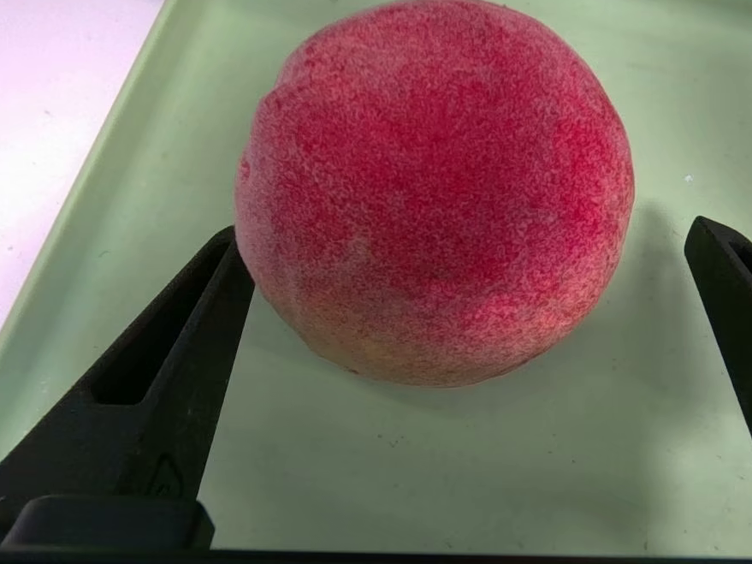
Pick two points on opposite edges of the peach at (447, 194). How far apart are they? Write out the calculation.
Physical span ≈ 6.1 cm
Edge pixels: (249, 141), (622, 241)
Span in the image = √((622 - 249)² + (241 - 141)²) = 386 px
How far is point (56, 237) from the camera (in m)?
0.146
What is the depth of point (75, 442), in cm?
6.7
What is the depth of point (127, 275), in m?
0.148
